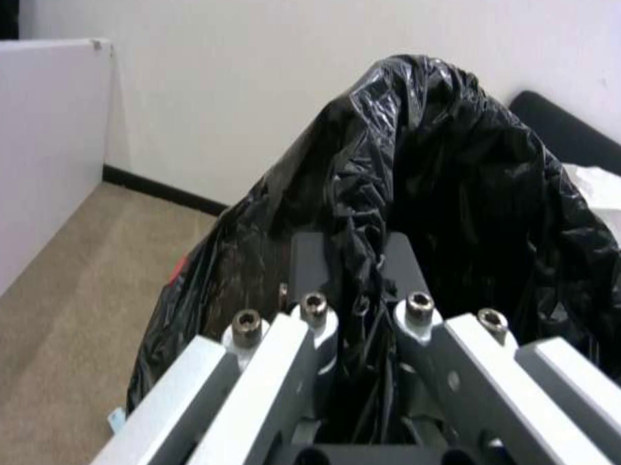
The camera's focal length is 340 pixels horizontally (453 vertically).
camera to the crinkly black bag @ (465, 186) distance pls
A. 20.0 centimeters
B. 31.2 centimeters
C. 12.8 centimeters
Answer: A. 20.0 centimeters
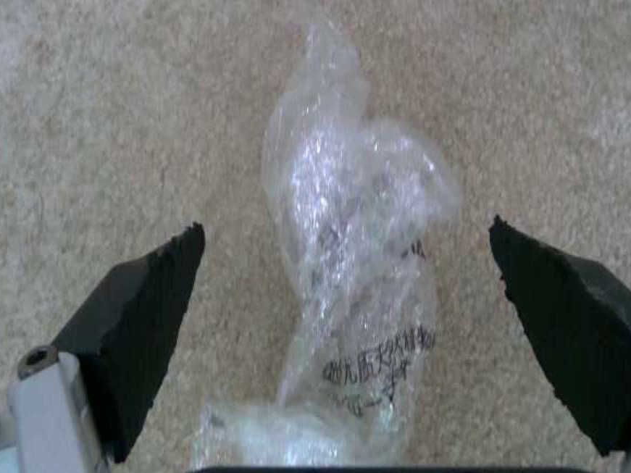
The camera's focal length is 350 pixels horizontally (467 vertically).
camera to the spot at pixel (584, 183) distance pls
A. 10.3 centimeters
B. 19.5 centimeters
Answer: B. 19.5 centimeters
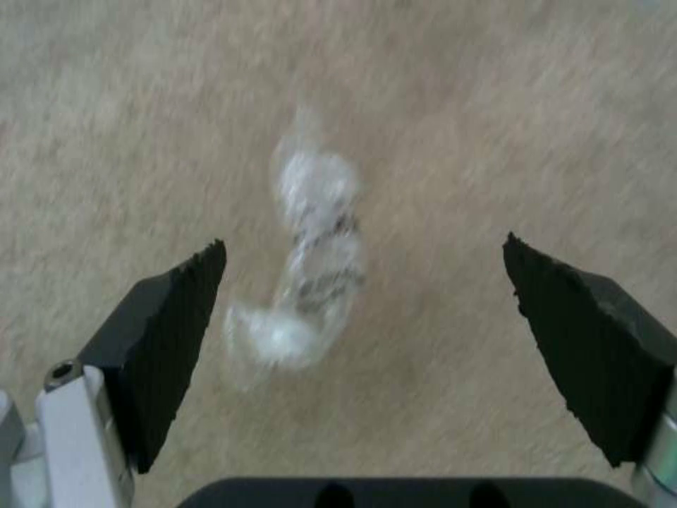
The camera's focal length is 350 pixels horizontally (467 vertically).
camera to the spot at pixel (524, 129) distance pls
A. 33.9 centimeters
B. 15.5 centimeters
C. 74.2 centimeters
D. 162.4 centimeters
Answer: A. 33.9 centimeters
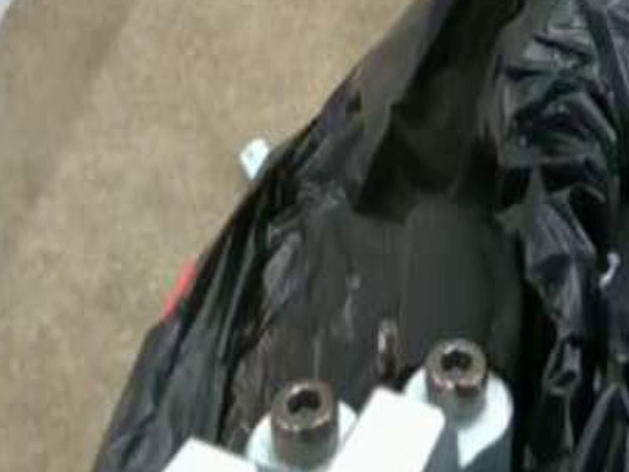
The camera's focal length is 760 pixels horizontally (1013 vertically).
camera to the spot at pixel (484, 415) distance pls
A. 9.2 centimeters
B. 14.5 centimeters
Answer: A. 9.2 centimeters
